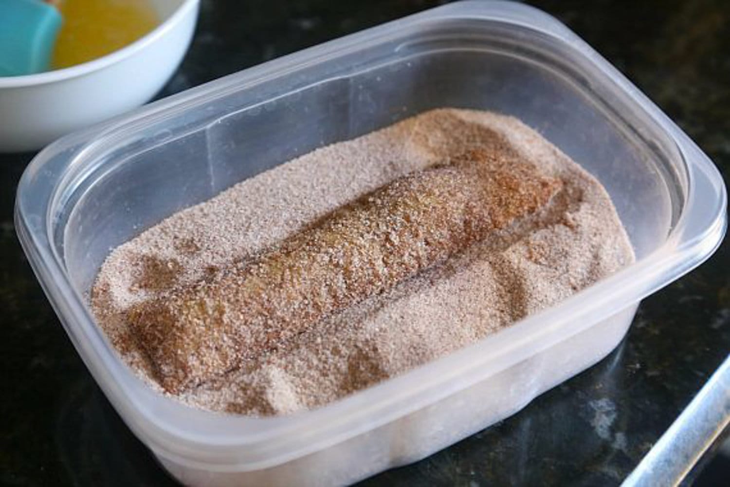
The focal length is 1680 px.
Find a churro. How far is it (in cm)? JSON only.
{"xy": [335, 266], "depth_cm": 46.2}
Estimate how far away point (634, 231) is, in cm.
49.4
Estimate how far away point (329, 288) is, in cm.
45.9
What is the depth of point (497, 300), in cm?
46.1
